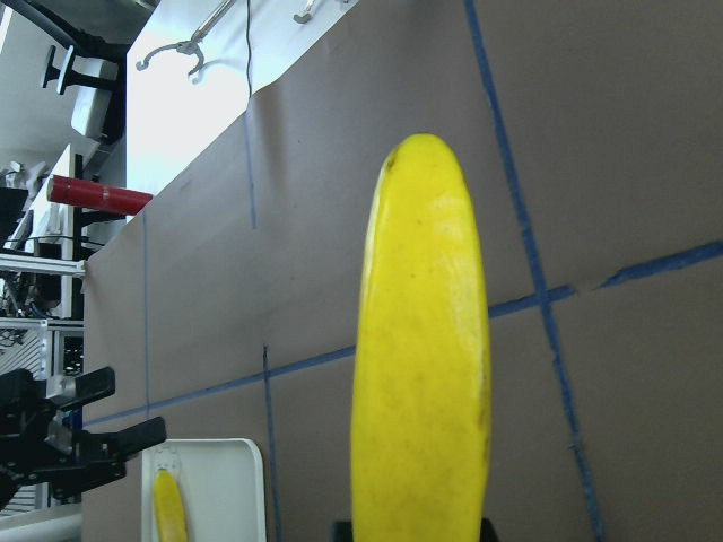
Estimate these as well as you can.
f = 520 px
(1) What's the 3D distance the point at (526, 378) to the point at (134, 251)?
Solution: 0.915 meters
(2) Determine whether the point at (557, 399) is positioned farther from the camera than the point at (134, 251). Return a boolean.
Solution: False
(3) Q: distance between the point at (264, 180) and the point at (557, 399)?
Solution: 0.497 meters
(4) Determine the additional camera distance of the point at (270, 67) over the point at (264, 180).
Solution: 0.222 meters
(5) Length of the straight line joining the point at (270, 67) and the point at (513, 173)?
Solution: 0.660 meters
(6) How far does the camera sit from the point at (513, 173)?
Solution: 0.443 meters
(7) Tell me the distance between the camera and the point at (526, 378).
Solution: 0.414 meters
